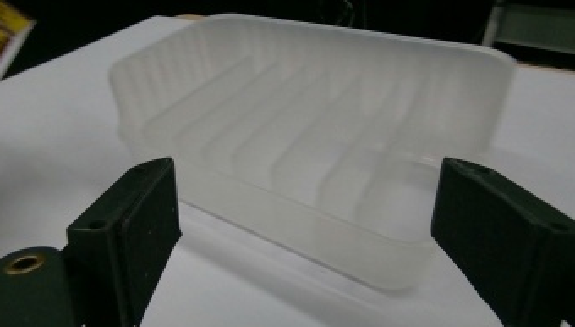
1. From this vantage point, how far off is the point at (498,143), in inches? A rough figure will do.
I'd say 12 inches.
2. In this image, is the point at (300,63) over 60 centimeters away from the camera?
No
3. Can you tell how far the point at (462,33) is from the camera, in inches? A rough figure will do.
68 inches.
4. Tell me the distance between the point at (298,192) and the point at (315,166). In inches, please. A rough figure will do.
The distance is about 1 inch.
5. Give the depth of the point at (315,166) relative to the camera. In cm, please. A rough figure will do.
Somewhere near 28 centimeters.
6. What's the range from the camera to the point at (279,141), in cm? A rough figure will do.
The depth is 29 centimeters.
